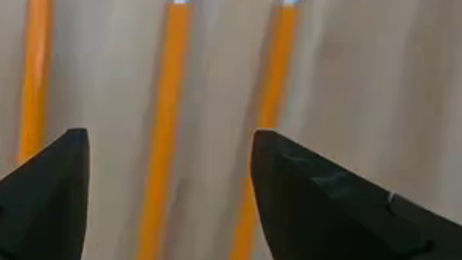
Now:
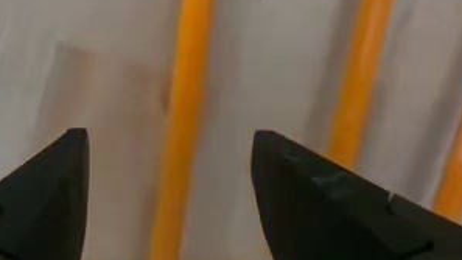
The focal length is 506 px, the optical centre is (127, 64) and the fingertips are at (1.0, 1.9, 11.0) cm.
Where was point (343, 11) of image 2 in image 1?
[146, 126]
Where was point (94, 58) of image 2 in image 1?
out of view
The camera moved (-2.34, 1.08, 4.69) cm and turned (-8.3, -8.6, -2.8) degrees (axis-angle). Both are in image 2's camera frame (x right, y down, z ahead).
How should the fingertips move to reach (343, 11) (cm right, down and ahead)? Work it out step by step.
Match in image 1: (146, 126)
Lens distortion: small
Corrected for the turn = (146, 126) rotated by (8.3, 8.6, 2.8) degrees = (221, 55)
Disparity in x = 221 − 343 = -122 px
Pixels from centre = 221 − 127 = 94 px
Depth = (focal length × move right − pixels from centre × move ahead) ÷ disparity = (506 × (-2.34) − 94 × 4.69) ÷ (-122) = (-1184.04 − 440.86) ÷ (-122) = -1624.9 ÷ (-122) = 13.3 cm
Right of the camera = (x − centre x) × depth ÷ focal length = (343 − 127) × 13.3 ÷ 506 = 5.7 cm
Down from the camera = (y − centre y) × depth ÷ focal length = (11 − 64) × 13.3 ÷ 506 = -1.4 cm
From the fingertips = (right, down, depth) − fingertips = (5.7, -1.4, 13.3) − (1.0, 1.9, 11.0) = (4.7, -3.3, 2.3) cm
Would closing now pinch that exact spot? no
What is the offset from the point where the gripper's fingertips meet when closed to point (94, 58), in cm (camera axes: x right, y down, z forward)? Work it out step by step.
Match in image 1: out of view, so can't triangulate
Depth by eye ≈ 12.5 cm
Right of the camera = (x − centre x) × depth ÷ focal length = (94 − 127) × 12.5 ÷ 506 = -0.8 cm
Down from the camera = (y − centre y) × depth ÷ focal length = (58 − 64) × 12.5 ÷ 506 = -0.1 cm
From the fingertips = (right, down, depth) − fingertips = (-0.8, -0.1, 12.5) − (1.0, 1.9, 11.0) = (-1.8, -2.0, 1.5) cm
Would closing now pinch that exact spot? no
